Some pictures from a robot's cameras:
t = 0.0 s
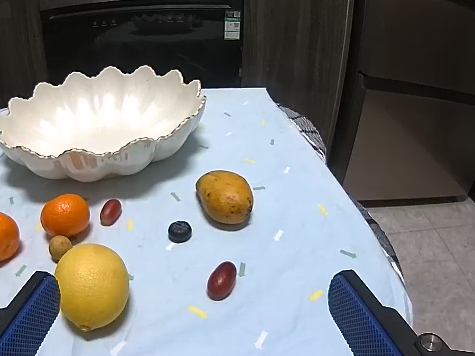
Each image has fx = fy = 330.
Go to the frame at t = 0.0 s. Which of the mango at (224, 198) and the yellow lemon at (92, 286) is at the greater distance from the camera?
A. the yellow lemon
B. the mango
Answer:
B.
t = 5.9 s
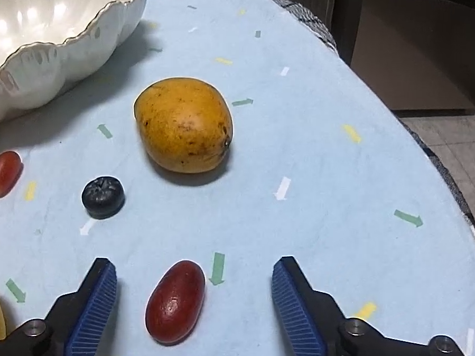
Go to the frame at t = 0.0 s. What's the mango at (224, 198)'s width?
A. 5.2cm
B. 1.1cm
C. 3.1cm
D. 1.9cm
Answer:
A.
